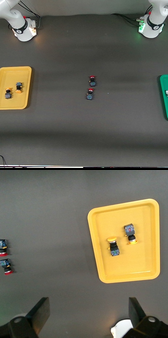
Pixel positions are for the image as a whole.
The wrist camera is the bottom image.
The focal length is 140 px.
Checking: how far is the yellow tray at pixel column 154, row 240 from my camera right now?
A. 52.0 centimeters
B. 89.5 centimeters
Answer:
A. 52.0 centimeters
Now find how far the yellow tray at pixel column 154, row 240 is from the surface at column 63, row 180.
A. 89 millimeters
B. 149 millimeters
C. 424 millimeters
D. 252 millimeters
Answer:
C. 424 millimeters
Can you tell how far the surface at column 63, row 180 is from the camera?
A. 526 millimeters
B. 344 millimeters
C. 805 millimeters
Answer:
A. 526 millimeters
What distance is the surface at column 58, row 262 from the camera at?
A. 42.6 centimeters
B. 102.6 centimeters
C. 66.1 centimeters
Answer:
C. 66.1 centimeters
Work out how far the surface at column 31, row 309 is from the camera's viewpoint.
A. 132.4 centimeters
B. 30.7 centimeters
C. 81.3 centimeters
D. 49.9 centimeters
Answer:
C. 81.3 centimeters
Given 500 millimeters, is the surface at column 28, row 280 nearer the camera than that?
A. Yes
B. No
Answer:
B. No
